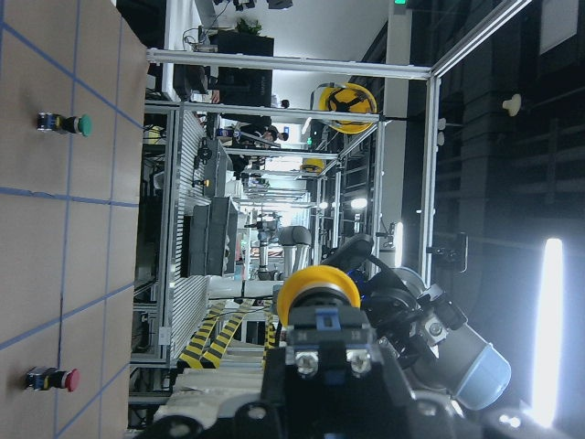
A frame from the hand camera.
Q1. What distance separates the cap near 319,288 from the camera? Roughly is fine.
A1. 0.18m.

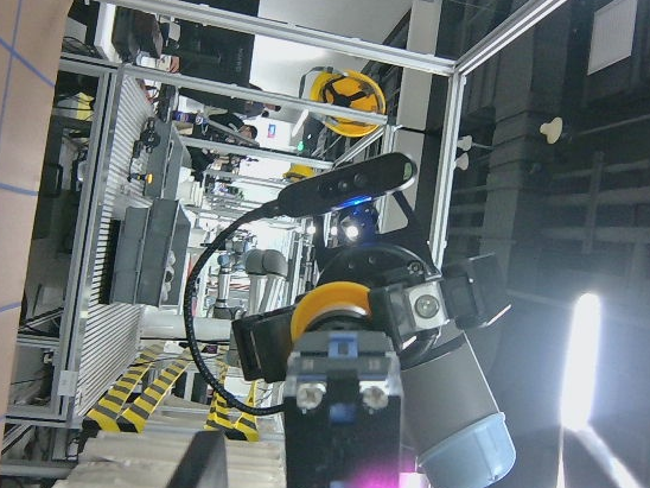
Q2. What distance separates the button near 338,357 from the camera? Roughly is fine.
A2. 0.23m.

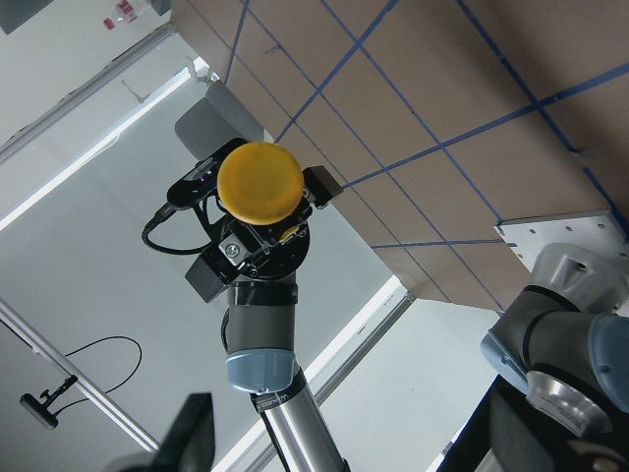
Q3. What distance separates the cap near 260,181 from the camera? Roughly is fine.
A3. 0.28m.

